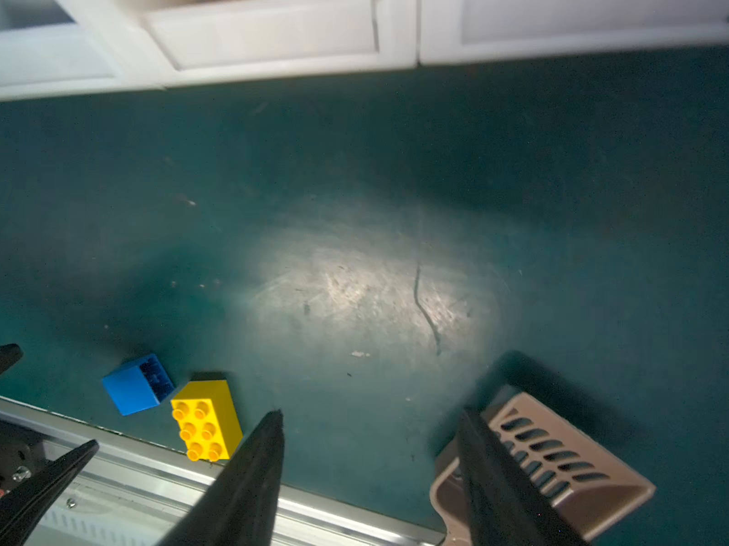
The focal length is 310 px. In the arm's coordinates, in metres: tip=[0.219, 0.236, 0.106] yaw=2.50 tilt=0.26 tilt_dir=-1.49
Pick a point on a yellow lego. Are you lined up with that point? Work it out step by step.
Yellow lego: at (205, 414)
Spot straight below the gripper: (387, 300)
Gap right in the image ≈ -0.118 m
Gap up in the image ≈ -0.076 m
Image right, in the arm's axes = (cos(yaw), sin(yaw)) = (cos(2.50), sin(2.50)) = (-0.801, 0.598)
Image up, in the arm's axes = (-sin(yaw), cos(yaw)) = (-0.598, -0.801)
Move = gap right × image right + gap up × image up = -0.118 × (-0.801, 0.598) + (-0.076) × (-0.598, -0.801) = (0.140, -0.010) m
Goal = tip + move = (0.219, 0.236) + (0.140, -0.010) = (0.359, 0.226) m
Length of the move = √(0.140² + (-0.010)²) = 0.140 m
Lined up (within 0.02 m)? 0.140 ≥ 0.02, so no
